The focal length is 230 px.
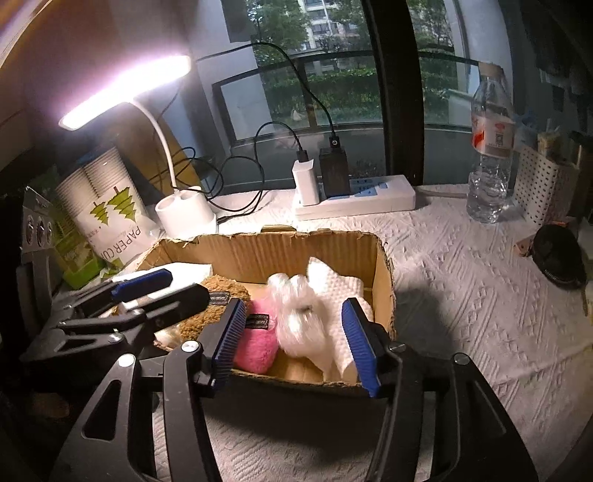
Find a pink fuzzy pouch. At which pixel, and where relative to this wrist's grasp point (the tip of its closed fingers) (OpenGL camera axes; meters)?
(255, 345), offset (-0.031, -0.045, -0.039)

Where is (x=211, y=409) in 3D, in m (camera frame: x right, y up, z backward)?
(-0.073, -0.149, -0.155)

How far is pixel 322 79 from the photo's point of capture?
364 millimetres

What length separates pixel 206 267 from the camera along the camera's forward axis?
25.6 cm

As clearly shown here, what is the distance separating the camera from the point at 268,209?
1.287ft

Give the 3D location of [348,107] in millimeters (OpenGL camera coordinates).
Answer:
(110, 270, -390)

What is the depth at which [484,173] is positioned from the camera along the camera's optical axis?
21.2cm

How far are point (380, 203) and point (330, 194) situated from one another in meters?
0.075

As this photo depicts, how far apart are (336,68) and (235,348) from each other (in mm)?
474

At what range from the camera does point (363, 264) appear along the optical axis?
208 mm

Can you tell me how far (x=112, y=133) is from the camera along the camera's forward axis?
0.336 metres

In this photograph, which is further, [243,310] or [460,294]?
[460,294]

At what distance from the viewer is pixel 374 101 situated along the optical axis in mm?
371

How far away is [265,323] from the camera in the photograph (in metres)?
0.184

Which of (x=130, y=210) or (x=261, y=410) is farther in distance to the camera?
(x=130, y=210)

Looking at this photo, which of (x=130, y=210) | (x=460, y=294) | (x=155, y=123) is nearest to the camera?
(x=460, y=294)

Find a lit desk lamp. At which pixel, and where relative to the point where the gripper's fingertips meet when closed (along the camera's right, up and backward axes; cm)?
[185,215], offset (-18.1, 8.2, -22.1)

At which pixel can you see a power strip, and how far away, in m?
(355, 200), 0.314 m

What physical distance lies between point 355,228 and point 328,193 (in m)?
0.067

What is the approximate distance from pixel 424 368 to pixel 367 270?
148 mm
